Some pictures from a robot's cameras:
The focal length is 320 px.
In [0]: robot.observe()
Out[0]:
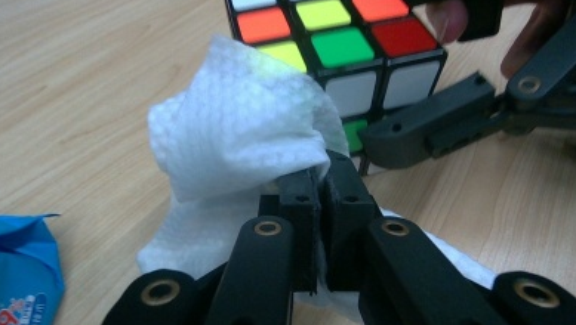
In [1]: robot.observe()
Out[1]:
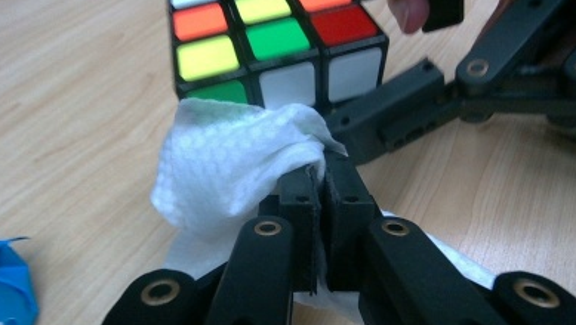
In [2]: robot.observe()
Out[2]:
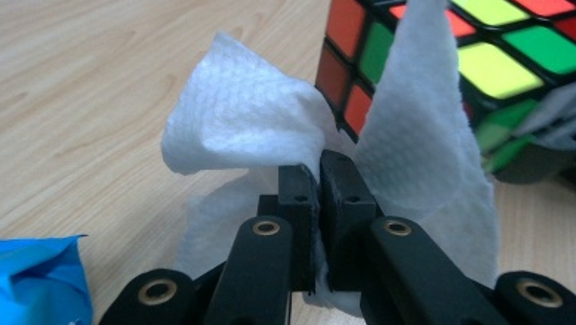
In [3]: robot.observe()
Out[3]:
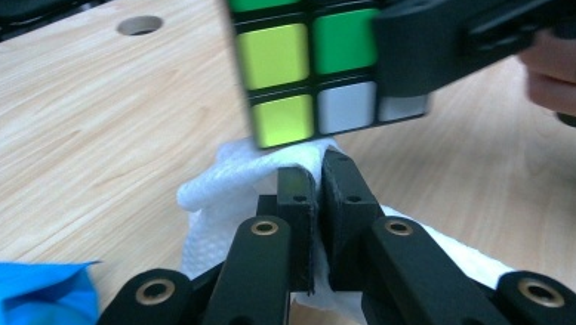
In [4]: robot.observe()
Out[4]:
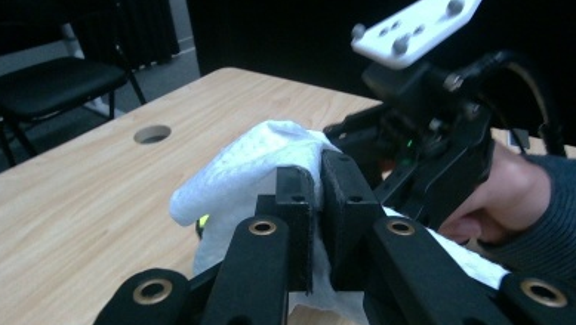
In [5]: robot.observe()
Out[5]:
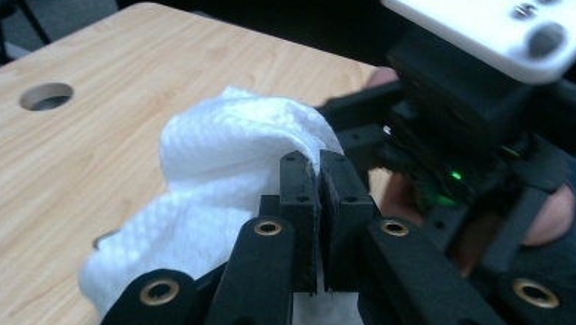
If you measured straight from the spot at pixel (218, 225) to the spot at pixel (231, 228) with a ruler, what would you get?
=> 0.2 in.
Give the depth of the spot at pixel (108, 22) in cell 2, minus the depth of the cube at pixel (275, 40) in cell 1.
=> 5.6 in.
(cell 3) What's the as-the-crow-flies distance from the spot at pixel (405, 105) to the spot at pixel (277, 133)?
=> 1.5 in.
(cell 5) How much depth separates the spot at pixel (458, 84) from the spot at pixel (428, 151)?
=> 1.2 in.
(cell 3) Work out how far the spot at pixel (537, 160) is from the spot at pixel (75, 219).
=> 11.6 in.
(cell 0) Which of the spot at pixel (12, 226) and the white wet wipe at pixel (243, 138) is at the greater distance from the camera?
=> The spot at pixel (12, 226).
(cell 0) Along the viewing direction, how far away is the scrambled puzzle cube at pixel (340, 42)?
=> 4.9 in.
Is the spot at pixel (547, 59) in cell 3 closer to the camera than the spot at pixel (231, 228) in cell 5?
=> No.
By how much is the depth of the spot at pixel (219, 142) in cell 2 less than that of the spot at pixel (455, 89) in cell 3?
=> 6.4 in.
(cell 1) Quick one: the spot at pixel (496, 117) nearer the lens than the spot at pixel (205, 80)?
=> No.
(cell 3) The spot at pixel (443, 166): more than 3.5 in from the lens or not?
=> Yes.
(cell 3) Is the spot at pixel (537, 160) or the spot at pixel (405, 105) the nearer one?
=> The spot at pixel (405, 105).
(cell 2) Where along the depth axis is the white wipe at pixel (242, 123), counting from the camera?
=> 4.3 in.
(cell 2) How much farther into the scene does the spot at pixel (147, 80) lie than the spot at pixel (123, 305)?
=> 7.1 in.
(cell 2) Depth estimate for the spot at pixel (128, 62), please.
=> 9.5 in.
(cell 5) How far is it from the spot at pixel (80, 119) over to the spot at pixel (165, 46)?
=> 6.1 in.
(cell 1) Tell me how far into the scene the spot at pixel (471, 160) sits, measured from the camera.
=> 7.6 in.
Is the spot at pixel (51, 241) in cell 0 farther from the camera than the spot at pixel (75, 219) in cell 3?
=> No.
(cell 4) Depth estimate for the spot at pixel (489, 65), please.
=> 5.8 in.
